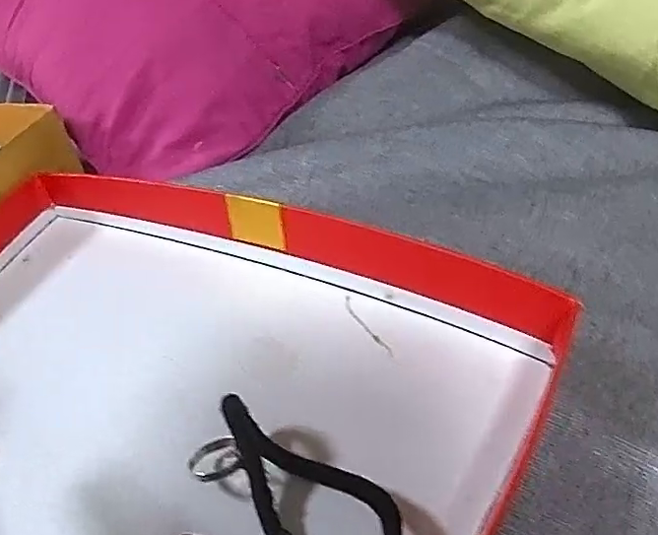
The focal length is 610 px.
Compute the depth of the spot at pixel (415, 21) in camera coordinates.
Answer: ~0.408 m
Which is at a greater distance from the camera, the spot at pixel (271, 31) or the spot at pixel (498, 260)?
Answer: the spot at pixel (271, 31)
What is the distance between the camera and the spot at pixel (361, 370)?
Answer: ~0.194 m
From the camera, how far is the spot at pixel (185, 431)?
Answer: ~0.182 m
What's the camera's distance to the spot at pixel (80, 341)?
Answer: ~0.223 m
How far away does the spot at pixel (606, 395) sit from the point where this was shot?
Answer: ~0.187 m
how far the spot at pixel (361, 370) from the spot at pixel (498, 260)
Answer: ~0.085 m
